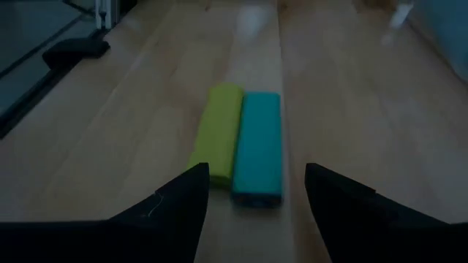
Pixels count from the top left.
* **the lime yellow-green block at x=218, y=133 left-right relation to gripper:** Left.
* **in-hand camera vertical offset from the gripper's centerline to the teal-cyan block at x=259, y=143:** 0.4 cm up.
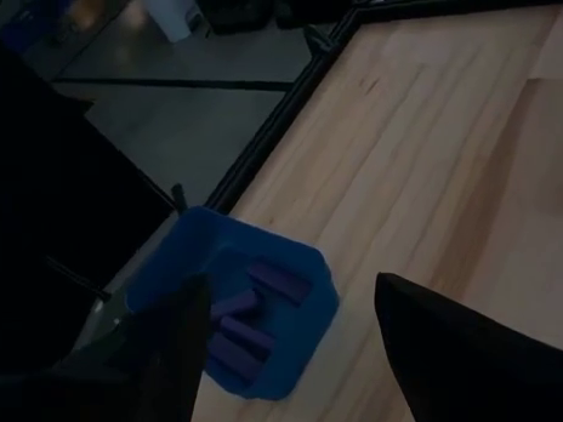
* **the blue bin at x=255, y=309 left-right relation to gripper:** Left.
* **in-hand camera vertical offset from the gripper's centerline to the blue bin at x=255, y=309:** 15.2 cm down.
